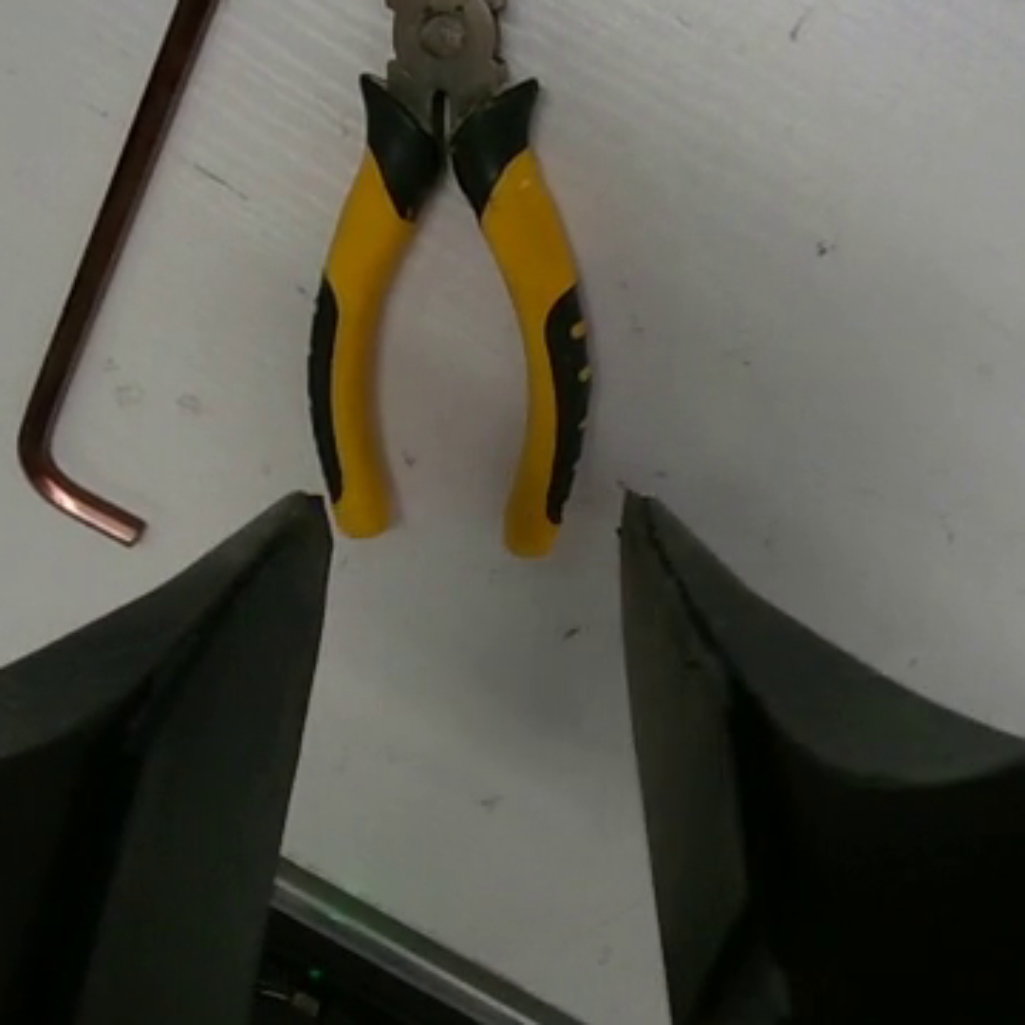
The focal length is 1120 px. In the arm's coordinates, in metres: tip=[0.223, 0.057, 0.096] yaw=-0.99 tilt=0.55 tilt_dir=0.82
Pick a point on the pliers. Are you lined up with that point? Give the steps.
Pliers: at (439, 109)
Going straight down, the gripper lands at: (542, 350)
Error right in the image ≈ -0.021 m
Error up in the image ≈ 0.045 m
Image right, in the arm's axes = (cos(yaw), sin(yaw)) = (cos(-0.99), sin(-0.99)) = (0.549, -0.836)
Image up, in the arm's axes = (-sin(yaw), cos(yaw)) = (0.836, 0.549)
Move = error right × image right + error up × image up = -0.021 × (0.549, -0.836) + 0.045 × (0.836, 0.549) = (0.026, 0.042) m
Goal = tip + move = (0.223, 0.057) + (0.026, 0.042) = (0.249, 0.099) m
Length of the move = √(0.026² + 0.042²) = 0.049 m
Lined up (within 0.02 m)? 0.049 ≥ 0.02, so no
